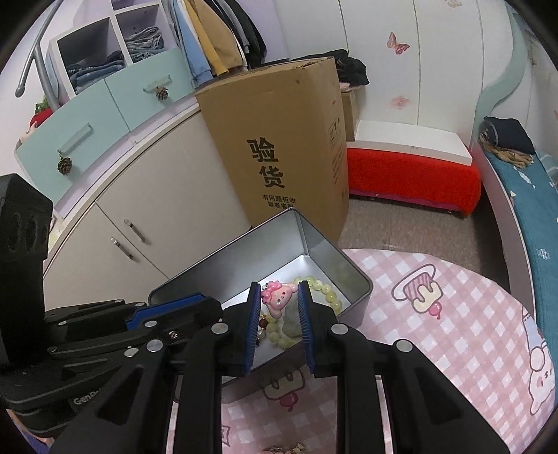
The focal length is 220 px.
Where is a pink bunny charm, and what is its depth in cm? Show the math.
Position in the image: (278, 293)
Endpoints: (265, 289), (287, 303)
Span in pixels = √((287 - 265)² + (303 - 289)²) = 26 px
Physical span ≈ 1.5 cm
Depth = focal length · physical span / span in pixels = 220 · 1.5 / 26 = 12.7 cm
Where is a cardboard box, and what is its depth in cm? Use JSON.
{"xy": [349, 100], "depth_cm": 78.5}
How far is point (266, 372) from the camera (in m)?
0.11
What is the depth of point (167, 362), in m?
0.06
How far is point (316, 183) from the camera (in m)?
0.75
